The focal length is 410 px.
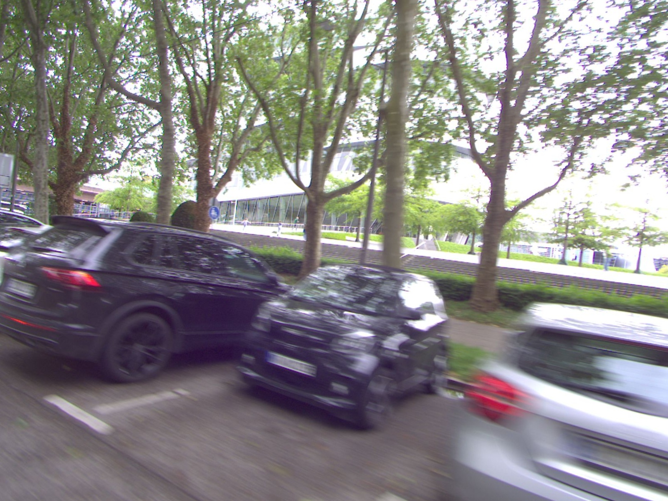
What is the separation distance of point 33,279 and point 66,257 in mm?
382

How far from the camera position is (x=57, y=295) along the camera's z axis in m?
3.86

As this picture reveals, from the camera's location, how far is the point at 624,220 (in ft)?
111

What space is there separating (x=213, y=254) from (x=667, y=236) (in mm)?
40515

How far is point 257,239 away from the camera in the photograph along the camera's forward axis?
3545 centimetres

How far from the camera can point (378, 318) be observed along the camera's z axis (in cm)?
417

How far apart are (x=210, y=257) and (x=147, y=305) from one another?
3.70 feet

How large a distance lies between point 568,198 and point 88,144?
3438 centimetres

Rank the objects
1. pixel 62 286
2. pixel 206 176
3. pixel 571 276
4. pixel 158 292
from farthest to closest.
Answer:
1. pixel 571 276
2. pixel 206 176
3. pixel 158 292
4. pixel 62 286

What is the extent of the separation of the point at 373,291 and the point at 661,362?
3.89 m

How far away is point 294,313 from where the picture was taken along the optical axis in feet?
13.8

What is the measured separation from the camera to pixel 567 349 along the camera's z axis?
237 centimetres

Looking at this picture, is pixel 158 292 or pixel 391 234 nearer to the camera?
pixel 158 292

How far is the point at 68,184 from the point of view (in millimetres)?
28336

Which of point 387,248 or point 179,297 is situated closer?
point 179,297

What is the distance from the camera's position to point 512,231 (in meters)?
42.1

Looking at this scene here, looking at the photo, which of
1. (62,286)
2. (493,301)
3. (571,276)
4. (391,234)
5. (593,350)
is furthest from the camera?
(571,276)

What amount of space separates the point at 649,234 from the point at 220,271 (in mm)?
41292

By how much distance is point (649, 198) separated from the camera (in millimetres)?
34111

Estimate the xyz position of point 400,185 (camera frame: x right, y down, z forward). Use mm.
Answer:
(1200, -1121, 7404)

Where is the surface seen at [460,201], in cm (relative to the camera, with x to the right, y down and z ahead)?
(1082, -405, 3502)

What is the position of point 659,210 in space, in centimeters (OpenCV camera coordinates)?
(2721, -322, 3363)

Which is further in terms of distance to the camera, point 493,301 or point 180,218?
point 180,218
